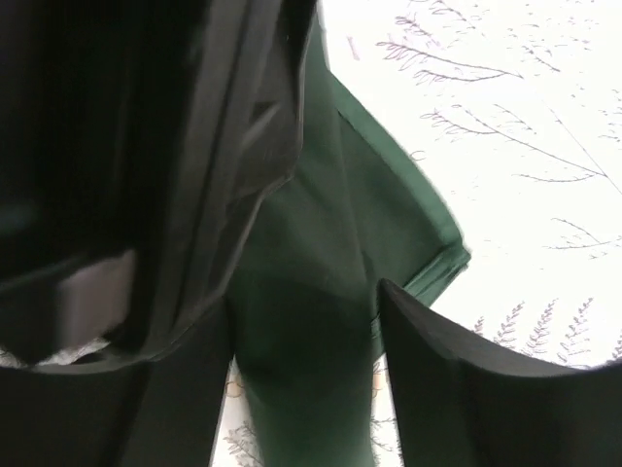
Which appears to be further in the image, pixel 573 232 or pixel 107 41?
pixel 573 232

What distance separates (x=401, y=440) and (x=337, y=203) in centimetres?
7.9

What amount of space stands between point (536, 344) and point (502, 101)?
0.121 metres

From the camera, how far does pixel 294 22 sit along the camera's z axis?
0.231 ft

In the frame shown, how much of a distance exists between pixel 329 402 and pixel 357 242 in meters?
0.070

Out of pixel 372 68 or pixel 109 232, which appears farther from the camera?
pixel 372 68

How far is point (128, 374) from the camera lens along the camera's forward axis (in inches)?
2.40

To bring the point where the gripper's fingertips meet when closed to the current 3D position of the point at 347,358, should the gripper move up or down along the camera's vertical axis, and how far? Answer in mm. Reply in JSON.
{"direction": "down", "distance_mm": 31}

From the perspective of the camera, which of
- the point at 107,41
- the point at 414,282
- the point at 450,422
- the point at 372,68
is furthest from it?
the point at 414,282

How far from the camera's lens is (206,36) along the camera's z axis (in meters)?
0.031

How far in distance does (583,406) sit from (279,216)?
0.105m

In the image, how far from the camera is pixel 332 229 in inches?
5.62

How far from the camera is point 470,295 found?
173 mm

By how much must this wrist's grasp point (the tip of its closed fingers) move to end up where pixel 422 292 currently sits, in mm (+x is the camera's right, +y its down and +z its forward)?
(50, 5, 18)

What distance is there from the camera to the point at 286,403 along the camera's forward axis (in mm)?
160

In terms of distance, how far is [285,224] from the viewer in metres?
0.136

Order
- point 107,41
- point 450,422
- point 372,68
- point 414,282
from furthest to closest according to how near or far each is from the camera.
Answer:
point 414,282 → point 372,68 → point 450,422 → point 107,41

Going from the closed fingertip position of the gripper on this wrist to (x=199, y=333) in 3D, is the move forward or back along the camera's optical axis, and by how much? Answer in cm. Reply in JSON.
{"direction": "back", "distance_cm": 5.3}

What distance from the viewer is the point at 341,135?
0.459ft

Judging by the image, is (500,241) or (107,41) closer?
(107,41)

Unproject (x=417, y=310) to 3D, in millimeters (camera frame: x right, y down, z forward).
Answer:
(30, 21, 108)

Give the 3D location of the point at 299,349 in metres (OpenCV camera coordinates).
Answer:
(-0.005, 0.045, 0.153)

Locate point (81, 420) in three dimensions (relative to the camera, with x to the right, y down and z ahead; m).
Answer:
(-0.032, 0.026, 0.053)

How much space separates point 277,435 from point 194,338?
0.098 meters

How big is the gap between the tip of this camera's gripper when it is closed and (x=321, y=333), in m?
0.020

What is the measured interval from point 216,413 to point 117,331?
8.4 cm

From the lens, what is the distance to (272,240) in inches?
5.40
